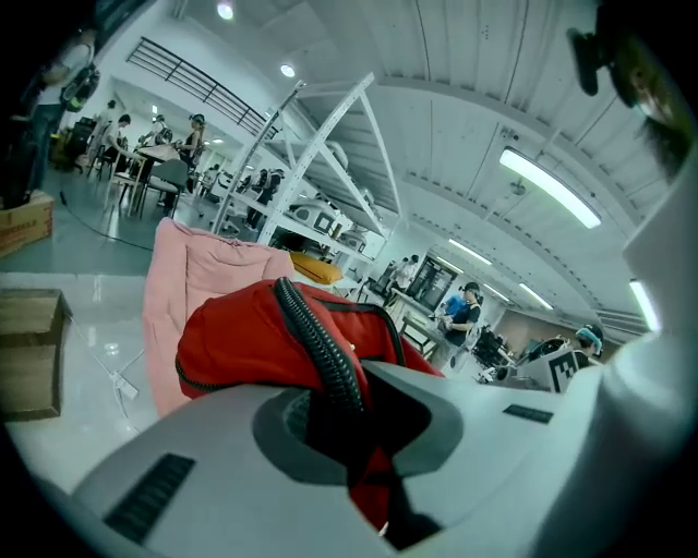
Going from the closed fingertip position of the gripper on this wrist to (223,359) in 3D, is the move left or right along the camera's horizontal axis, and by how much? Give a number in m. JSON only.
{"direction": "left", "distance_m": 0.084}

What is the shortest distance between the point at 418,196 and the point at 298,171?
3.455 metres

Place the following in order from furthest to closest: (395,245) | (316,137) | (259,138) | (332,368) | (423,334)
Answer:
1. (395,245)
2. (423,334)
3. (259,138)
4. (316,137)
5. (332,368)

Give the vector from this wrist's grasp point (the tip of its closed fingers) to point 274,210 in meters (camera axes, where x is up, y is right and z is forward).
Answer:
(0.363, -0.346, 0.571)

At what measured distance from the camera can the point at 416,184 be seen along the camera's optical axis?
8.890 feet

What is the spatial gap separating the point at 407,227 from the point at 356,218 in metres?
2.810

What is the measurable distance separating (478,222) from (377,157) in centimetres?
287.1

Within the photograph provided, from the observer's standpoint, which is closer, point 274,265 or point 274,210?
point 274,210

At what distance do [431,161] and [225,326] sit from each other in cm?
304.7

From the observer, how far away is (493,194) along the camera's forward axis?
1.852m

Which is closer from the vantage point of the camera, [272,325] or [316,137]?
[272,325]

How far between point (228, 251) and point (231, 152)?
20.190 feet

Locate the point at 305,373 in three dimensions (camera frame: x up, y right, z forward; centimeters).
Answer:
(-5.1, -2.3, 8.0)

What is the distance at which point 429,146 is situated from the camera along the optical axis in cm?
180.8

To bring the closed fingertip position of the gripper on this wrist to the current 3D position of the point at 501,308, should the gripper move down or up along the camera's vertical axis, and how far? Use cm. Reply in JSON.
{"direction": "down", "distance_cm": 84.4}

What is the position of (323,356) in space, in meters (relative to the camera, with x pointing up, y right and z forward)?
(-0.039, -0.013, 0.077)

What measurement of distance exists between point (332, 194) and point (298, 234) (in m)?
0.637

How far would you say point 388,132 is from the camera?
1.915 m

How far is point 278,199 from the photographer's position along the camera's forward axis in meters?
0.673

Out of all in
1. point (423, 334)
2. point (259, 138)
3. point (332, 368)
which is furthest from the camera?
point (423, 334)

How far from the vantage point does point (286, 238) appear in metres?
1.878

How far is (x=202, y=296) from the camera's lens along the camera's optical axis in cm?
52.1

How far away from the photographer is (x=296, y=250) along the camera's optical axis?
197.1 cm

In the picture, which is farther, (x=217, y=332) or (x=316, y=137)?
(x=316, y=137)

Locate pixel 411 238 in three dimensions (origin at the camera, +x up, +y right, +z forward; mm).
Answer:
(1120, 1731, 4294)

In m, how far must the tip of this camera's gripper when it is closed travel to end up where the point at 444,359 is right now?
2.257

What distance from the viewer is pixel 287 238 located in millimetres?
1874
